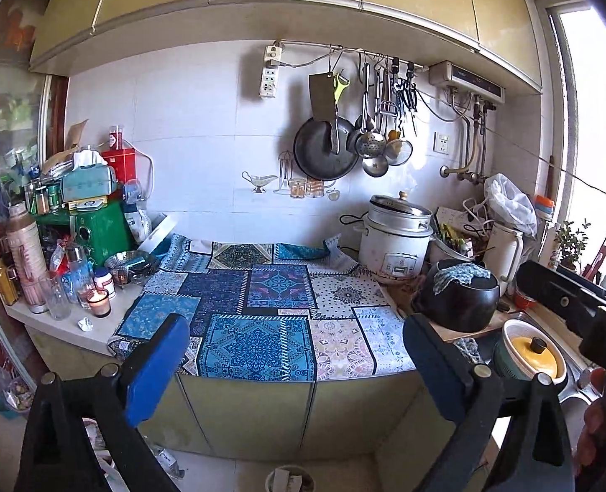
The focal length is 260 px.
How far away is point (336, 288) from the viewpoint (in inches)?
31.89

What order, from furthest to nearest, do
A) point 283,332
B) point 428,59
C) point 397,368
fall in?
point 428,59
point 283,332
point 397,368

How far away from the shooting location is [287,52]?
712mm

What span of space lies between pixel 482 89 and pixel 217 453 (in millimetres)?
1777

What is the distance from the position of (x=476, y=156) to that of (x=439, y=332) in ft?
2.656

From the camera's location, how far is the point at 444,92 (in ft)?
2.632

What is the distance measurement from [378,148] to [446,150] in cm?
35.6

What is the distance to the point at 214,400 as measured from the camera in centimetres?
55.8

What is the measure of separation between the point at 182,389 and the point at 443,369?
2.209ft

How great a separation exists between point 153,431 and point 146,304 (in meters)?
0.557

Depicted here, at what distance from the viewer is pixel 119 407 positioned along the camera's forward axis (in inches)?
1.97

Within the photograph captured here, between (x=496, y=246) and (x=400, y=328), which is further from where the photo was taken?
(x=496, y=246)

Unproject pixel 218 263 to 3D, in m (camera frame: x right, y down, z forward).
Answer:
(-0.307, 0.065, 0.902)

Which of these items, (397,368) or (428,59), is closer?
(397,368)

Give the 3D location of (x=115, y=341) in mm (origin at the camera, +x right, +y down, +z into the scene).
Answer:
(-444, 230, 461)

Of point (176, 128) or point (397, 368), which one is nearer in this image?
point (397, 368)

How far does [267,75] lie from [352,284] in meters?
0.752

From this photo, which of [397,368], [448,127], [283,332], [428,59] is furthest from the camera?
[448,127]

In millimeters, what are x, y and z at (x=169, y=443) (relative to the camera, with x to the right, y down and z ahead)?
(-532, 805, 702)

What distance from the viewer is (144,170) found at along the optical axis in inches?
32.64

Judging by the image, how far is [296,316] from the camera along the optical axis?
65.8cm

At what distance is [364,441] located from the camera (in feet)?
2.389

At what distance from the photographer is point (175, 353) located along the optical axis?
96 mm
